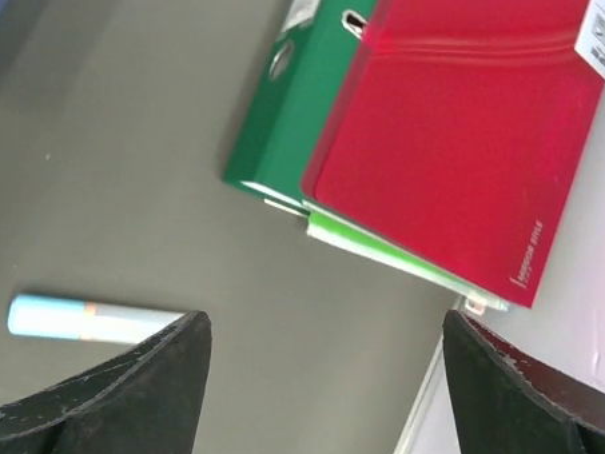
> If you stretched a string from pixel column 144, row 385 straight to pixel column 247, row 285, how long would it be in cm?
30 cm
> What's the camera depth reading for pixel column 67, row 160 in cm?
34 cm
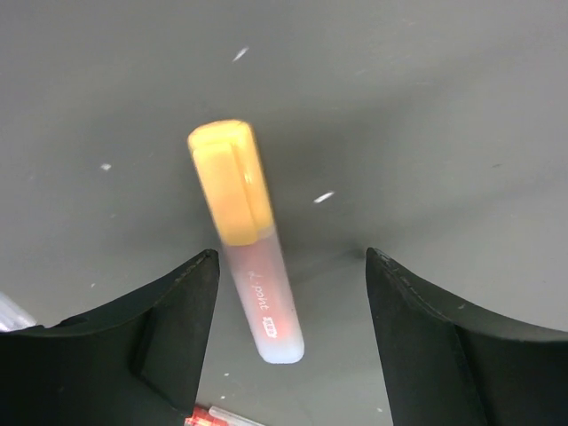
> If you stretched a string from pixel column 119, row 53 straight to pixel column 197, row 327, how long would it be in cm?
10 cm
> What's the camera depth reading for pixel column 119, row 53 in cm?
12 cm
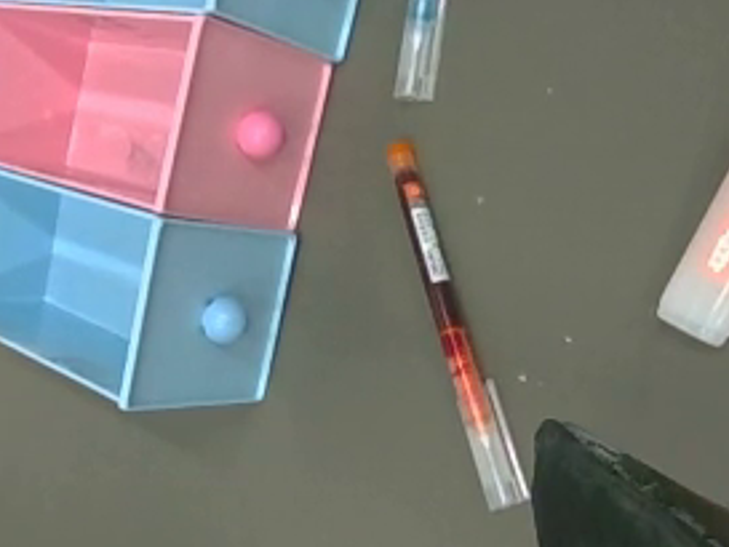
> If you stretched a string from pixel column 668, row 76 straight to pixel column 247, row 393, how long would it be in cm?
20 cm
> What's the camera depth reading for pixel column 57, row 292 in cm?
53 cm
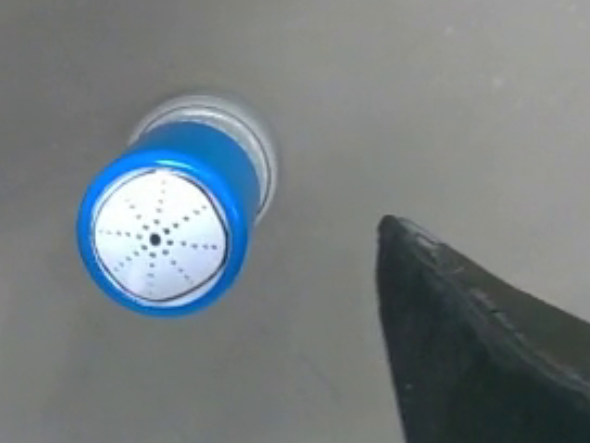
> If you stretched a string from pixel column 319, row 53 straight to pixel column 434, row 439, how long would it be in cm?
9 cm
> What's the camera depth reading for pixel column 118, row 248 in cm?
13 cm
